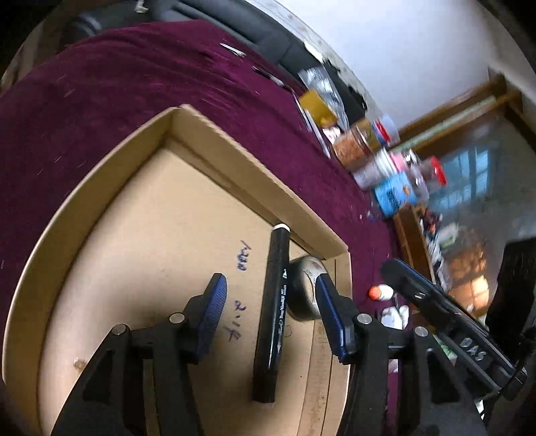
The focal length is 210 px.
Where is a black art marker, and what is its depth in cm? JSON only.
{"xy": [268, 347], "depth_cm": 11.6}
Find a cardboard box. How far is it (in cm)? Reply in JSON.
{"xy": [164, 214], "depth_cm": 11.5}
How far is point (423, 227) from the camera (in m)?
0.988
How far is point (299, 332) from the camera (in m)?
0.156
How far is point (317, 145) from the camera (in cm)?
36.3
